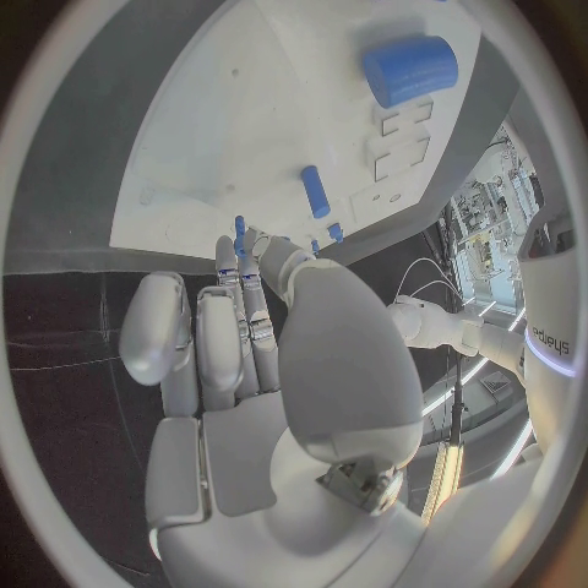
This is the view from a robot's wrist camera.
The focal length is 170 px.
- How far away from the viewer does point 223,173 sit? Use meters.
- 0.13 m
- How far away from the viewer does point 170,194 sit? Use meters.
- 0.12 m
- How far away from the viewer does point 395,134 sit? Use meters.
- 0.11 m
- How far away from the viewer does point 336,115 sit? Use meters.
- 0.10 m
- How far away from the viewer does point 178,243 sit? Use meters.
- 0.19 m
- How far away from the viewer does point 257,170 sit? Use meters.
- 0.14 m
